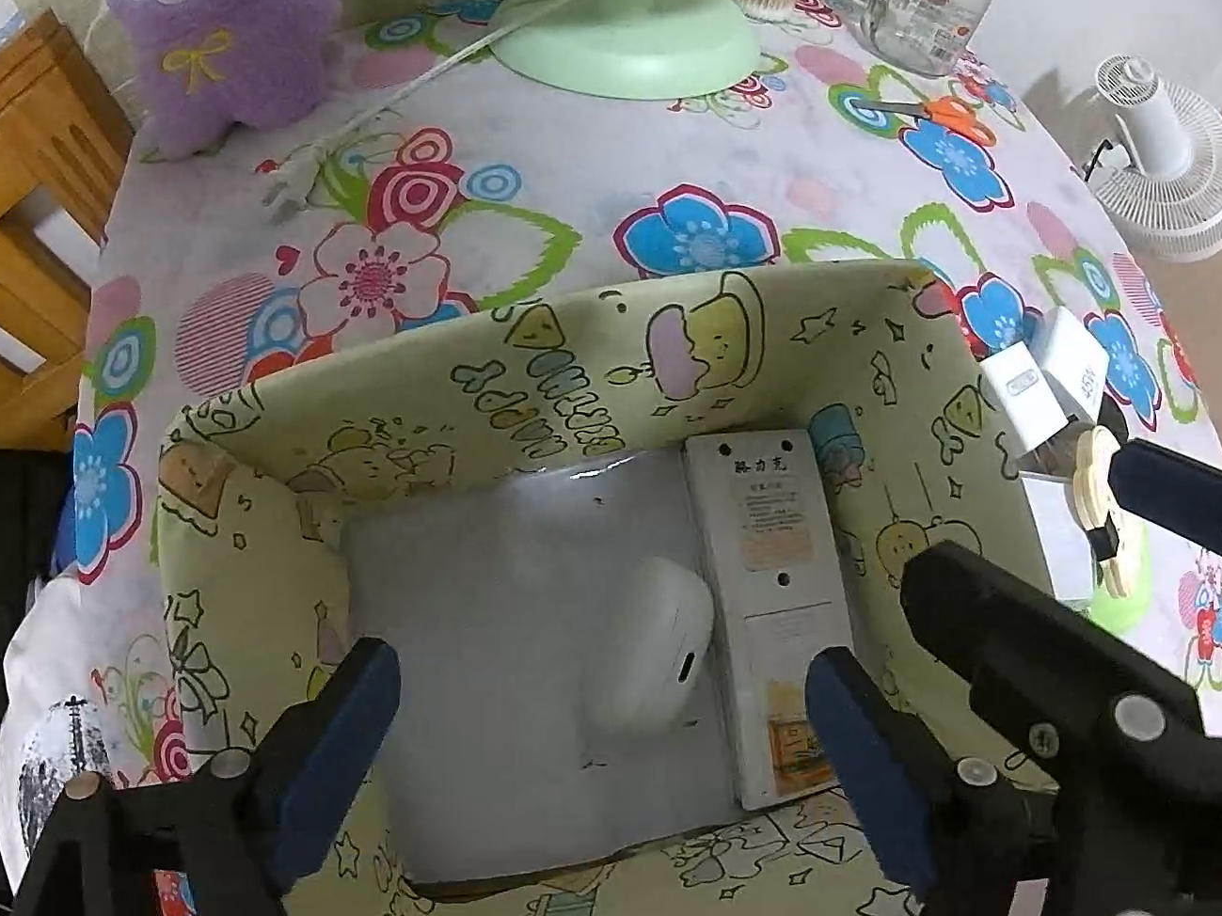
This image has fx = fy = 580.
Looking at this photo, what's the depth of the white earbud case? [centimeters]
16.8 centimeters

